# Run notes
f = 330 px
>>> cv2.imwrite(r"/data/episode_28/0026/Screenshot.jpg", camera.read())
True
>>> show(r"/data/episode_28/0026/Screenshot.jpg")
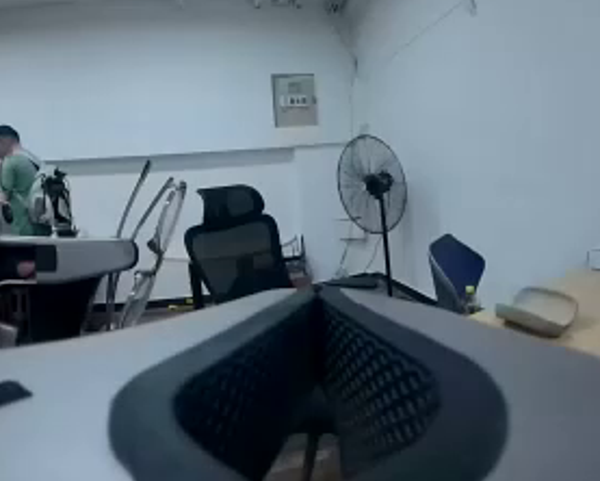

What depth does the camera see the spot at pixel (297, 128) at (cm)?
303 cm
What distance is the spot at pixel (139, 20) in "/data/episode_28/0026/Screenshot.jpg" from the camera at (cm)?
248 cm
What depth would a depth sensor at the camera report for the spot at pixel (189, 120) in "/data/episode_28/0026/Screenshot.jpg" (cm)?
279 cm
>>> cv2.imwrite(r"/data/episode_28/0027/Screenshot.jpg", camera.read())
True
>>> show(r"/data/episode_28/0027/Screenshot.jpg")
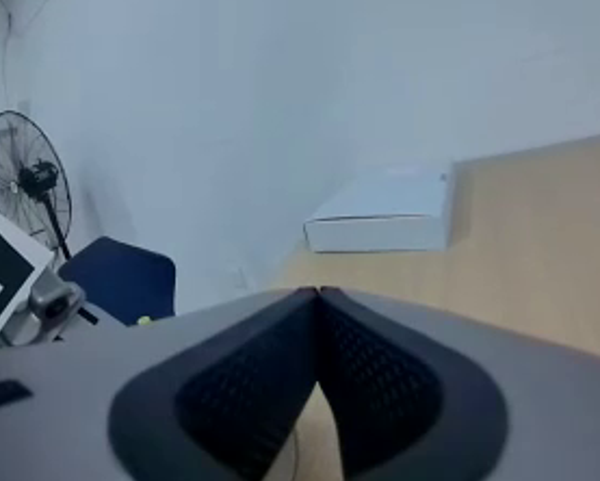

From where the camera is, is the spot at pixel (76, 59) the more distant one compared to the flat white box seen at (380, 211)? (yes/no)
Yes
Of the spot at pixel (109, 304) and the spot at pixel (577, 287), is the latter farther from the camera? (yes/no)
No
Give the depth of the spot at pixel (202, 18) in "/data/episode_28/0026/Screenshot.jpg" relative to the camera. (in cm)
261 cm
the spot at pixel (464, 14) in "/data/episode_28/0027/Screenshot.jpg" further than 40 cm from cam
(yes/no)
Yes
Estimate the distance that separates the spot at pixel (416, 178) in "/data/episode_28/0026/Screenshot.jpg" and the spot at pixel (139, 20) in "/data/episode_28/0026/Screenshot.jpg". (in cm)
292 cm
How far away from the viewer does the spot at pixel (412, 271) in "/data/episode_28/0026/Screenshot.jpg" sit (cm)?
273 cm
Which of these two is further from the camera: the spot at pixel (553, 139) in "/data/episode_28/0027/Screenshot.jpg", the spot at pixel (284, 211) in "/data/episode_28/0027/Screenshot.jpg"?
The spot at pixel (284, 211) in "/data/episode_28/0027/Screenshot.jpg"
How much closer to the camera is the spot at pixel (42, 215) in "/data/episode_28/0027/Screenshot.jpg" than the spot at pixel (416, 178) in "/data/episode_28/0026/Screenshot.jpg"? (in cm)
67 cm
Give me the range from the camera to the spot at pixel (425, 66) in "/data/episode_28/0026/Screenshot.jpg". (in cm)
197 cm
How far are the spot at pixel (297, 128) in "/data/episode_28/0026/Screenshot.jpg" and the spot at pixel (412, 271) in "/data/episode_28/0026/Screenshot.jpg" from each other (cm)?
168 cm
